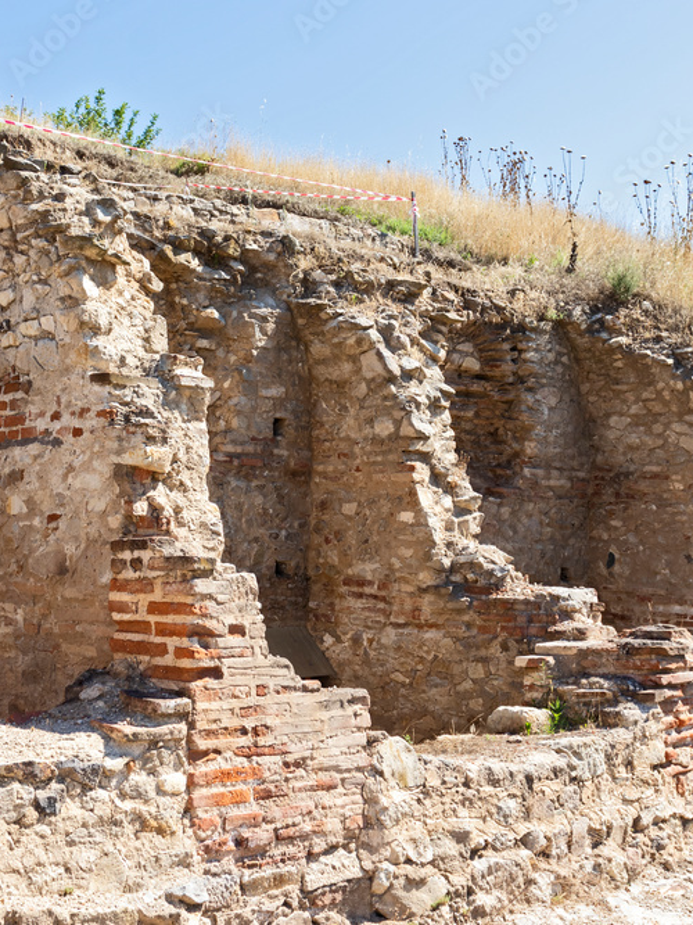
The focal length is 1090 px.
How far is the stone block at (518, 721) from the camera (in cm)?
635.2
